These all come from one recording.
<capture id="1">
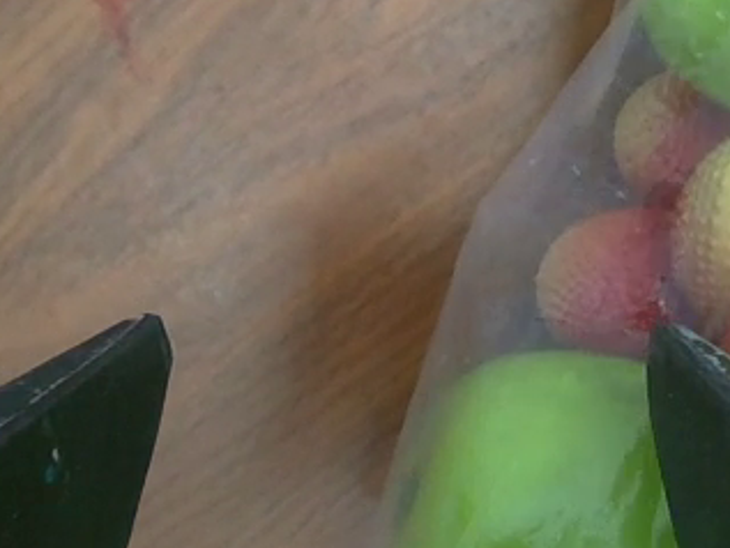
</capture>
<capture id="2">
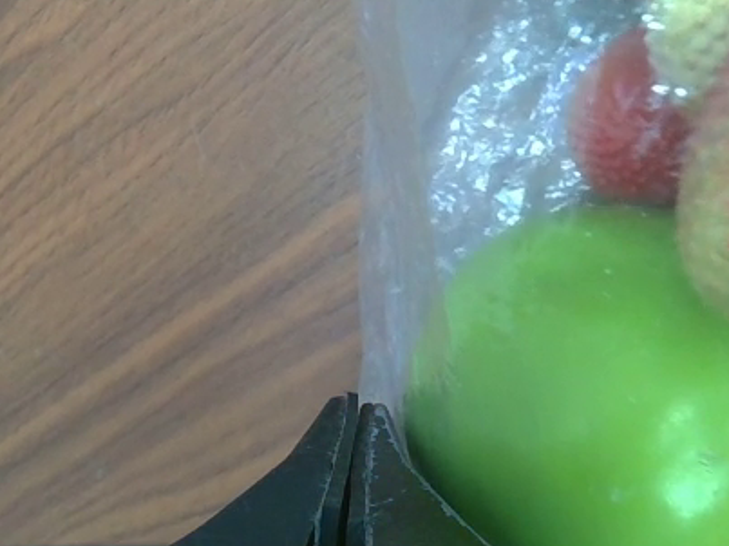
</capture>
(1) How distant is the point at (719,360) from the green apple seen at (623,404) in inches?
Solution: ~0.6 in
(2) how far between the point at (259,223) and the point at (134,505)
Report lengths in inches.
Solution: ~4.1 in
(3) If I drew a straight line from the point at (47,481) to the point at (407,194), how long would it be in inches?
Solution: ~6.2 in
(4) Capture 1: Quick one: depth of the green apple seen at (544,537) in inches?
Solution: ~5.8 in
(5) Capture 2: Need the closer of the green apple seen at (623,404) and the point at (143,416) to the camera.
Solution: the green apple seen at (623,404)
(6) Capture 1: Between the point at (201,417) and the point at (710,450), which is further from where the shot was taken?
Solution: the point at (201,417)
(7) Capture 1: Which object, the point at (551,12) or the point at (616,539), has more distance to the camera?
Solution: the point at (551,12)
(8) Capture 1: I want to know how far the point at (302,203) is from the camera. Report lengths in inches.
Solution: ~9.0 in
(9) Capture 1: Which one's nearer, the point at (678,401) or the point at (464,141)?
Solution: the point at (678,401)
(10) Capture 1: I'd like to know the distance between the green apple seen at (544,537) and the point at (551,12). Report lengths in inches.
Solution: ~5.2 in
